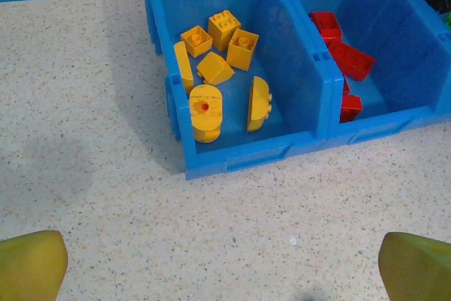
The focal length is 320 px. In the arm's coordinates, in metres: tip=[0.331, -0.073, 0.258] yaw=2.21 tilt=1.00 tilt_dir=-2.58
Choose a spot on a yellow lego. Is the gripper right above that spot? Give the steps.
Yellow lego: at (204, 96)
Spot straight below the gripper: (194, 295)
Gap right in the picture ~ 0.002 m
Gap up in the picture ~ 0.208 m
Picture right, in the arm's axes = (cos(yaw), sin(yaw)) = (cos(2.21), sin(2.21)) = (-0.597, 0.803)
Picture up, in the arm's axes = (-sin(yaw), cos(yaw)) = (-0.803, -0.597)
Move = gap right * picture right + gap up * picture up = 0.002 * (-0.597, 0.803) + 0.208 * (-0.803, -0.597) = (-0.168, -0.123) m
Target = tip + move = (0.331, -0.073) + (-0.168, -0.123) = (0.163, -0.196) m
Length of the move = sqrt((-0.168)**2 + (-0.123)**2) = 0.208 m
Lined up (within 0.02 m)? 0.208 >= 0.02, so no
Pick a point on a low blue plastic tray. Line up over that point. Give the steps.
Low blue plastic tray: at (421, 81)
Spot straight below the gripper: (194, 295)
Gap right in the picture ~ 0.256 m
Gap up in the picture ~ 0.224 m
Picture right, in the arm's axes = (cos(yaw), sin(yaw)) = (cos(2.21), sin(2.21)) = (-0.597, 0.803)
Picture up, in the arm's axes = (-sin(yaw), cos(yaw)) = (-0.803, -0.597)
Move = gap right * picture right + gap up * picture up = 0.256 * (-0.597, 0.803) + 0.224 * (-0.803, -0.597) = (-0.333, 0.072) m
Target = tip + move = (0.331, -0.073) + (-0.333, 0.072) = (-0.002, -0.001) m
Length of the move = sqrt((-0.333)**2 + 0.072**2) = 0.341 m
Already lined up (within 0.02 m)? 0.341 >= 0.02, so no
